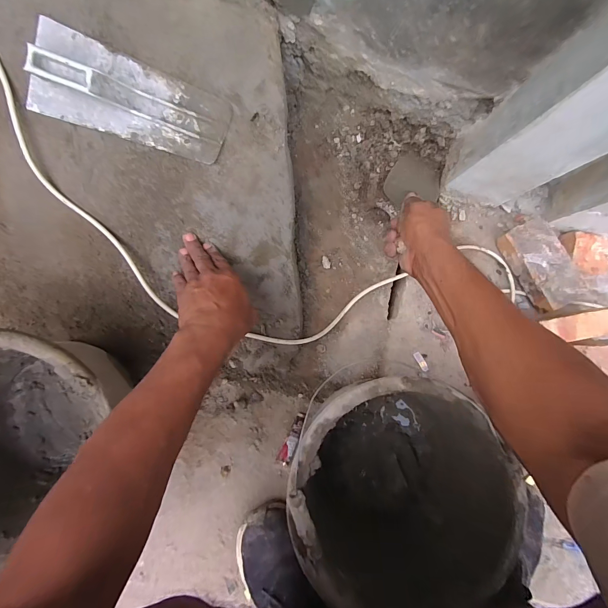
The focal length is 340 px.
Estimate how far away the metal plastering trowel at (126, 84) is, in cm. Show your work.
Edges: (25, 58), (221, 149)
Real size ~ 27.1 cm
Size in the image = sqrt((221 - 25)**2 + (149 - 58)**2) = 216 px
Depth = focal length * real size / size in the image = 340 * 27.1 / 216 = 42.7 cm
